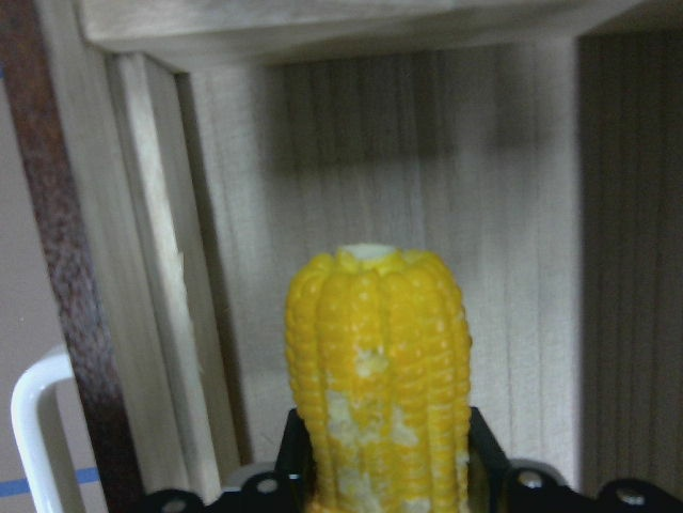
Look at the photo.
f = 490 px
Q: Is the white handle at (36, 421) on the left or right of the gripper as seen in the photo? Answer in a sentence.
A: In the photo, the white handle at (36, 421) is found to the left of the gripper.
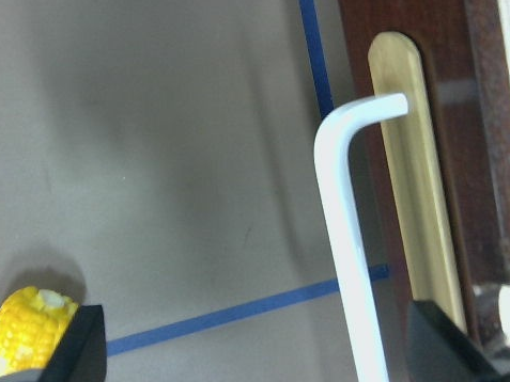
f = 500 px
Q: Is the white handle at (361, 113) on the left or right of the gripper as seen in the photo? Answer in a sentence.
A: In the photo, the white handle at (361, 113) is found to the right of the gripper.
